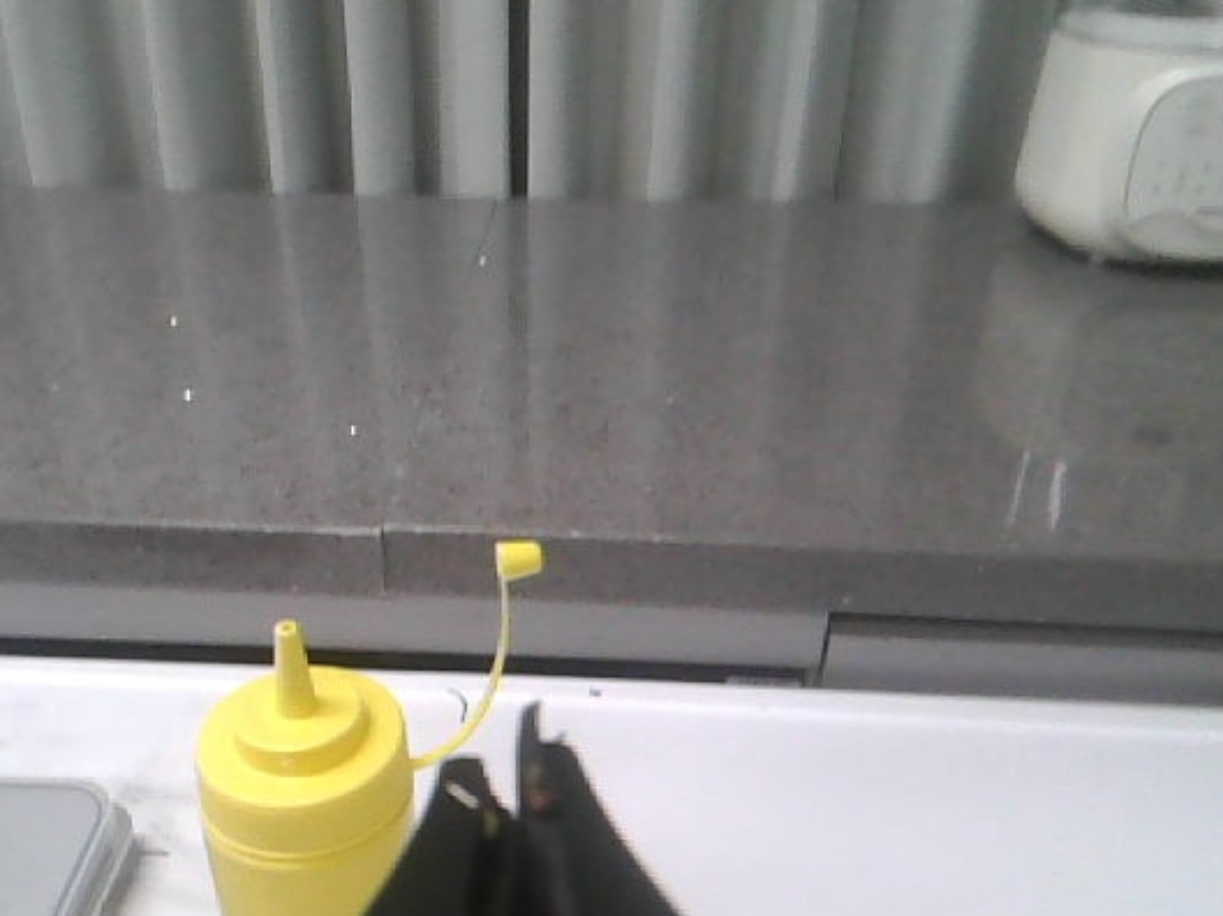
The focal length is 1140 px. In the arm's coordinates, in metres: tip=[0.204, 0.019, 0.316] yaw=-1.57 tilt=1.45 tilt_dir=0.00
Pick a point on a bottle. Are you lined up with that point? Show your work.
Bottle: pixel (308, 769)
Going straight down, the gripper lands: below the image
Offset right in the image ≈ -0.058 m
Offset up in the image ≈ 0.155 m
Image right, in the arm's axes = (cos(yaw), sin(yaw)) = (cos(-1.57), sin(-1.57)) = (0.001, -1.000)
Image up, in the arm's axes = (-sin(yaw), cos(yaw)) = (1.000, 0.001)
Move = offset right × image right + offset up × image up = -0.058 × (0.001, -1.000) + 0.155 × (1.000, 0.001) = (0.155, 0.058) m
Goal = tip + move = (0.204, 0.019) + (0.155, 0.058) = (0.359, 0.077) m
Length of the move = √(0.155² + 0.058²) = 0.165 m
Lined up (within 0.02 m)? 0.165 ≥ 0.02, so no
